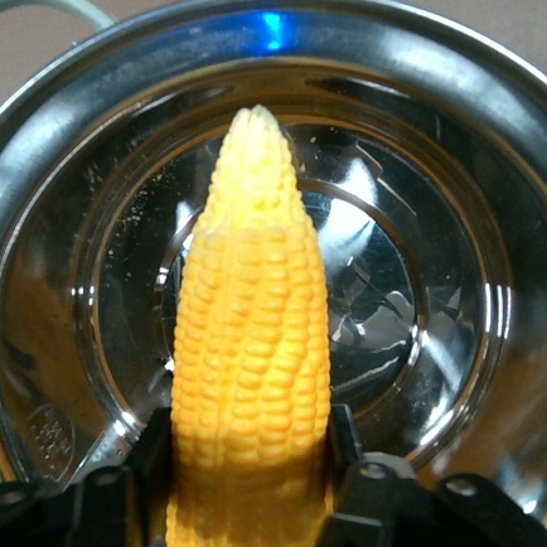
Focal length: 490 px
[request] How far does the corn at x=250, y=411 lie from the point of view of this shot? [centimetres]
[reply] 13.2 cm
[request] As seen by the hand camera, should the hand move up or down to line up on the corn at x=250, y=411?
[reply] up
